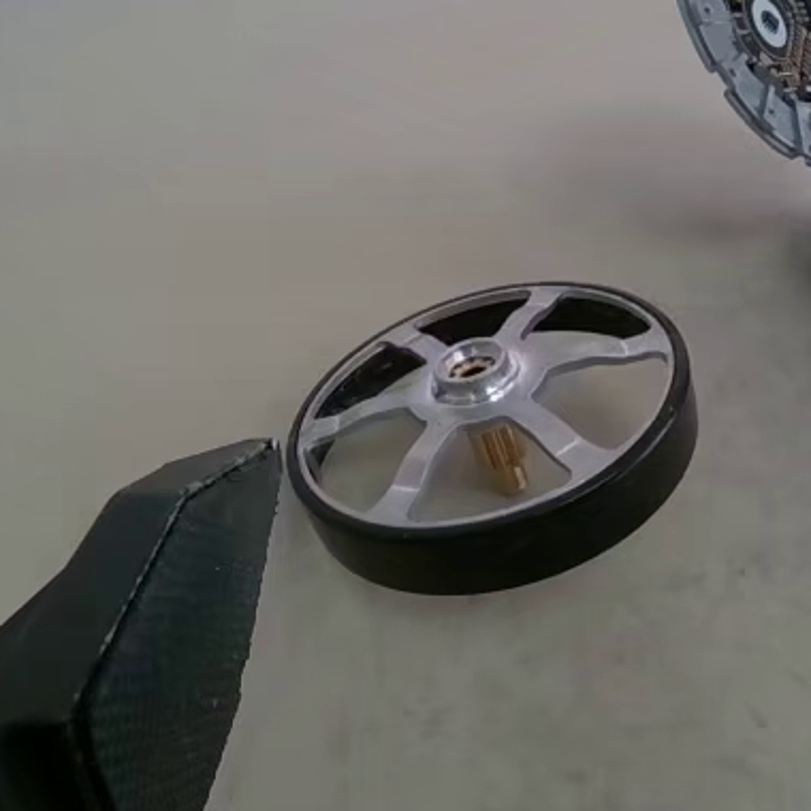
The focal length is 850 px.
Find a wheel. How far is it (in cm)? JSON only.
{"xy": [464, 366], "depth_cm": 15.1}
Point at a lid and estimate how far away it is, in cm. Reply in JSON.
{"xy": [773, 22], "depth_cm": 20.2}
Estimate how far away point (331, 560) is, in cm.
15.2
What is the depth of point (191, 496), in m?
0.076
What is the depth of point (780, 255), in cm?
22.4
